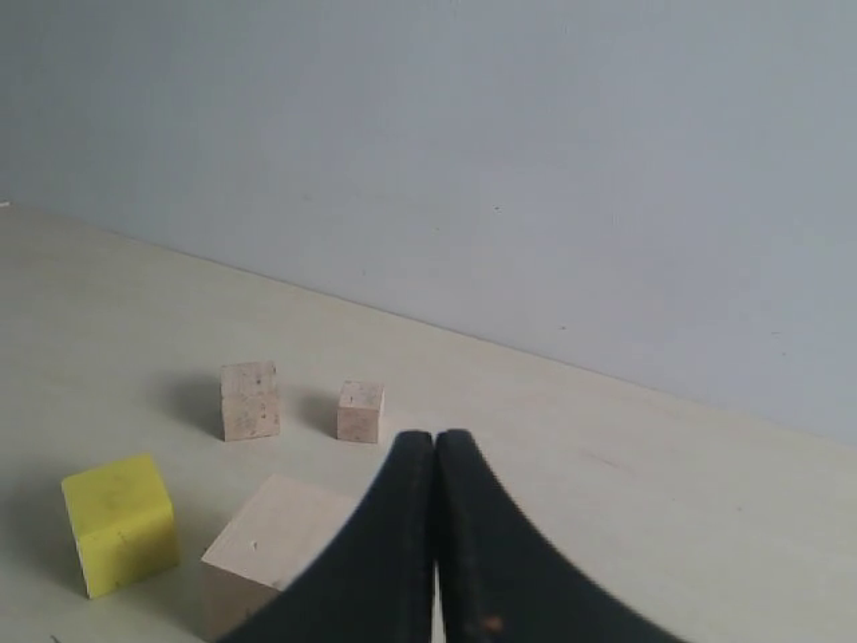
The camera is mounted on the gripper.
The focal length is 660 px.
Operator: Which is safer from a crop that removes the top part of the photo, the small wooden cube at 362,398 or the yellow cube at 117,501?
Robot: the yellow cube
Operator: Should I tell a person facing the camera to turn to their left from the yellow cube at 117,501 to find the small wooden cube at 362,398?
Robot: yes
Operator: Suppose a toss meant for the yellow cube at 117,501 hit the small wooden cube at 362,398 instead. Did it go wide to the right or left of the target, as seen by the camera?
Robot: right
